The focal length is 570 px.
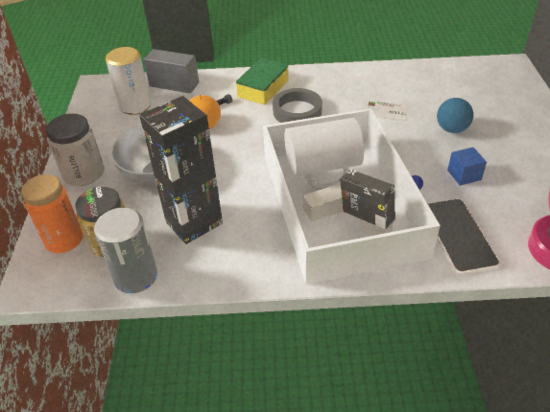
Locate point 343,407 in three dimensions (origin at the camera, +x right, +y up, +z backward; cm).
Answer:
(20.0, -59.2, -168.4)

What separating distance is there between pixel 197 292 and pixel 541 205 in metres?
0.583

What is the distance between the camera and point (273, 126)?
101.0 centimetres

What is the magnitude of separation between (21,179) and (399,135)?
31.57 inches

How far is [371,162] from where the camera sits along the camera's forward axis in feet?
3.412

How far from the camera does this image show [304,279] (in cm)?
85.7

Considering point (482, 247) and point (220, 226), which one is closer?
point (482, 247)

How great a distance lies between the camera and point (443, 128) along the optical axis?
1.080 metres

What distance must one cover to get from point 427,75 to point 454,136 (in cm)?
21.6

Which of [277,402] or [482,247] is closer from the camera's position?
[482,247]

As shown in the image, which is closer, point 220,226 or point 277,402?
point 220,226

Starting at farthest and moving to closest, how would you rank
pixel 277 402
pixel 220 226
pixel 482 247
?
pixel 277 402
pixel 220 226
pixel 482 247

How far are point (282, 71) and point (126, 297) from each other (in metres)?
0.595

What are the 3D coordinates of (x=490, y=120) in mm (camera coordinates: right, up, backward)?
(424, 169, -1121)

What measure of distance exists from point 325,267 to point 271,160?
240 mm

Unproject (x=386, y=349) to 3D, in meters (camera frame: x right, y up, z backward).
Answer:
(0.352, -0.453, -1.814)

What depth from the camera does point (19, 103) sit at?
1.249m

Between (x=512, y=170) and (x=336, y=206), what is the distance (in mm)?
336

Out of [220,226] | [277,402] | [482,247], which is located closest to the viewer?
[482,247]

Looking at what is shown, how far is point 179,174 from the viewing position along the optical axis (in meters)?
0.824

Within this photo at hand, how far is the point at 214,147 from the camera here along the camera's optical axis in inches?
43.00

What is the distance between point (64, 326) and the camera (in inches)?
56.96

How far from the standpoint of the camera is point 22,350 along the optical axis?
120.6 cm
